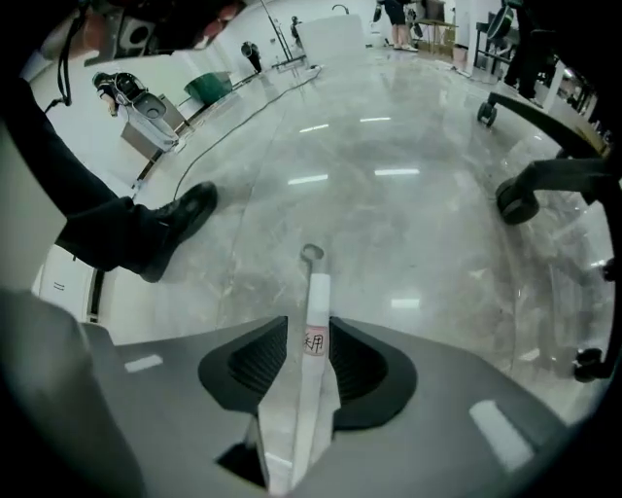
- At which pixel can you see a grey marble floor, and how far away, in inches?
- x=419, y=184, 7.3 inches
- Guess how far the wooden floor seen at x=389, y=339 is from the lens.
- Not visible
